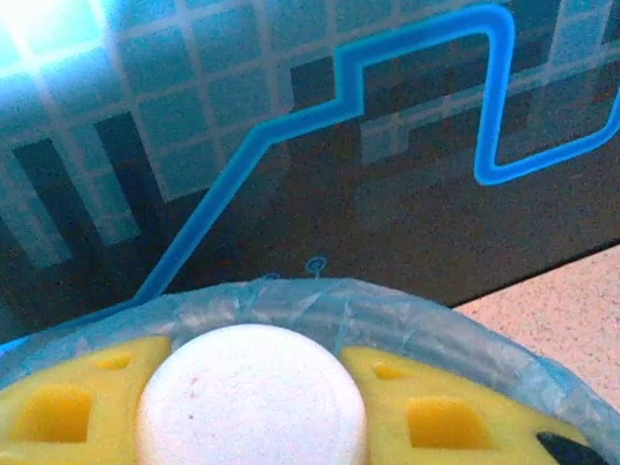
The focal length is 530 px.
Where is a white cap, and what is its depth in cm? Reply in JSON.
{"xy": [254, 417], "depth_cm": 6.6}
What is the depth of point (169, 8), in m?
0.25
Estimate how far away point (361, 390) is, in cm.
7.4
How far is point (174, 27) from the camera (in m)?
0.25
